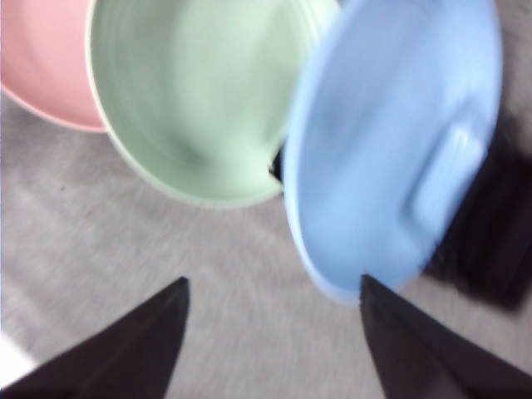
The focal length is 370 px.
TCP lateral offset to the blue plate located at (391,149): 8.1 cm right
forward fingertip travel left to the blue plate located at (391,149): 15.0 cm
